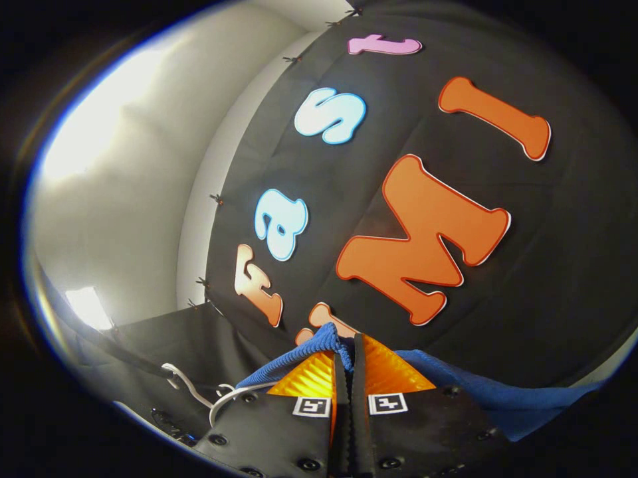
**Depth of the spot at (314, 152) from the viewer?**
57.5 cm

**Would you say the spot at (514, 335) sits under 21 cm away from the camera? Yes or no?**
no

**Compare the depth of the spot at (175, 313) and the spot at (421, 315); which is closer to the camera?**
the spot at (421, 315)

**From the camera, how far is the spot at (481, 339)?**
36.9 cm

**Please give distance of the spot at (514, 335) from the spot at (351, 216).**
58.3 cm

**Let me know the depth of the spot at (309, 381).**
8.3 cm

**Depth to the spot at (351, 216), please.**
51.7 cm

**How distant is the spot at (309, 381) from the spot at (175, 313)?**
112.5 cm

